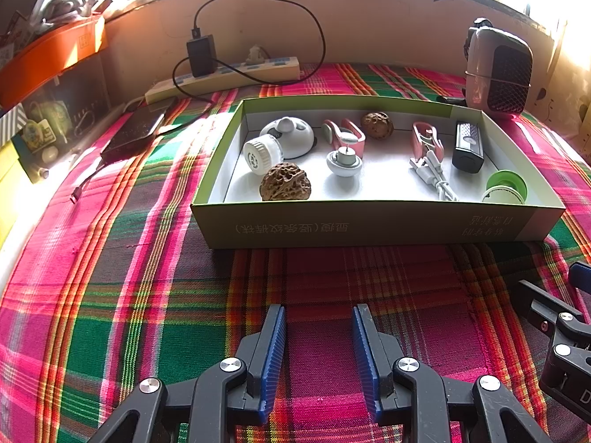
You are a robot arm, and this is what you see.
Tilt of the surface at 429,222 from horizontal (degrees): 88
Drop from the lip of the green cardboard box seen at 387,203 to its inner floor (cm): 3.5
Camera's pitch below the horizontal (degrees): 46
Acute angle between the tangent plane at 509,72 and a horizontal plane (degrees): 83
